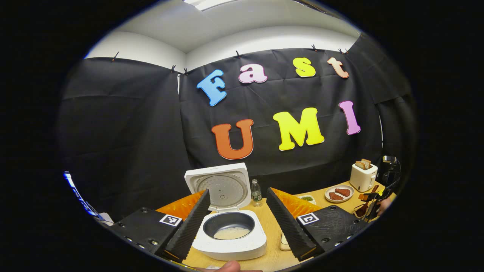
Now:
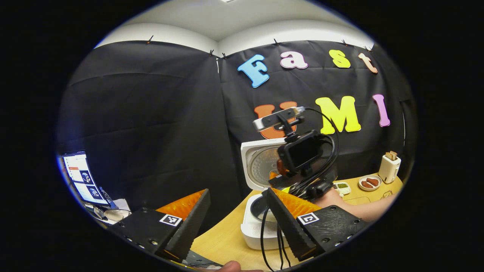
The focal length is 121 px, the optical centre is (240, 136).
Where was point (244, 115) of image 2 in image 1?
[202, 135]
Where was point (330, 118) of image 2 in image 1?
[289, 133]
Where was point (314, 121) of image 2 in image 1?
[271, 138]
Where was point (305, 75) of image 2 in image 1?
[263, 90]
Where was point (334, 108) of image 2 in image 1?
[294, 122]
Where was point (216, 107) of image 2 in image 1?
[175, 127]
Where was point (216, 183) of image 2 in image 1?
hidden
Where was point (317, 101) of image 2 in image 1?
[274, 116]
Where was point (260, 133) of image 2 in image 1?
[218, 153]
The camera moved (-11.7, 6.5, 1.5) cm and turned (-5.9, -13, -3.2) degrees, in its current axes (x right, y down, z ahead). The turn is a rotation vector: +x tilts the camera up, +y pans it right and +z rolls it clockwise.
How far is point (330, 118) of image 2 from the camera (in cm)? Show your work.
Same point in image 1: (289, 133)
Lens distortion: too large to triangulate
Depth by eye ≈ 64.2 cm
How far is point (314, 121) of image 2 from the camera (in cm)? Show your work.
Same point in image 1: (271, 138)
Lens distortion: too large to triangulate
Depth by eye ≈ 70.1 cm
